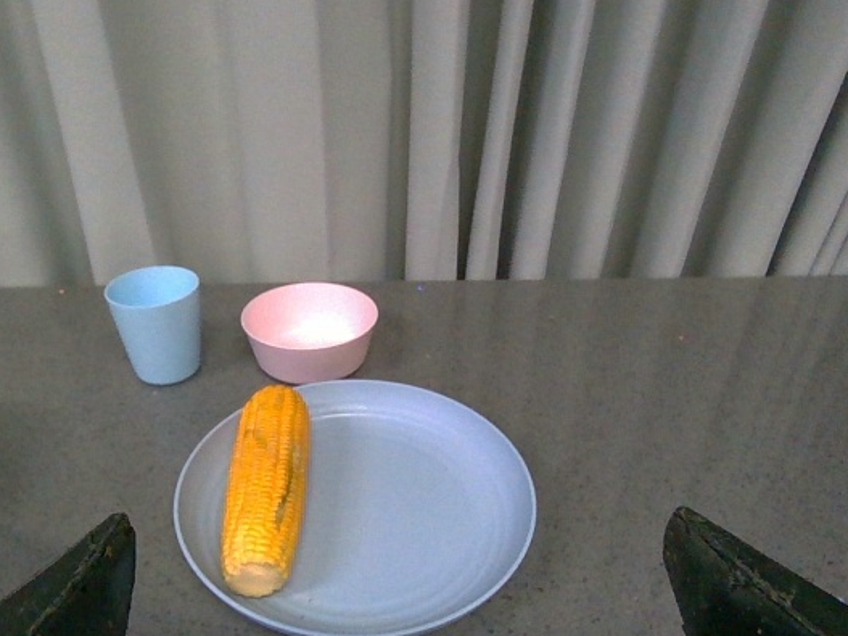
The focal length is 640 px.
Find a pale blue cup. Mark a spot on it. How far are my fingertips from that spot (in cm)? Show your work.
Where the fingertips would meet: pixel (395, 528), depth ≈ 10.0 cm
Pale blue cup: pixel (168, 343), depth ≈ 52.0 cm
Forward = object depth - fingertip depth = 52.0 - 10.0 = 42.0 cm
Right of the fingertips ≈ -15.1 cm
Down from the fingertips ≈ -5.5 cm
Straight-line distance = √(forward² + right² + down²) = √(42.0² + (-15.1)² + (-5.5)²) = 45.0 cm
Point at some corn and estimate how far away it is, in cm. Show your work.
Position in the image: (264, 514)
Opposite edges: (227, 487), (305, 495)
Size in the image = √((305 - 227)² + (495 - 487)²) = 78 px
True size ≈ 4.7 cm
Distance = focal length · true size / size in the image = 640 · 4.7 / 78 = 38.6 cm
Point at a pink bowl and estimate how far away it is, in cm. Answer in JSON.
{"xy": [309, 329], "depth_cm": 60.2}
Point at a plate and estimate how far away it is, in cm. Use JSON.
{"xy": [420, 509], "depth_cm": 41.4}
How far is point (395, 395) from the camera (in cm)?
48.9
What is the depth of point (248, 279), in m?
0.739
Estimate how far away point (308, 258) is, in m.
0.698
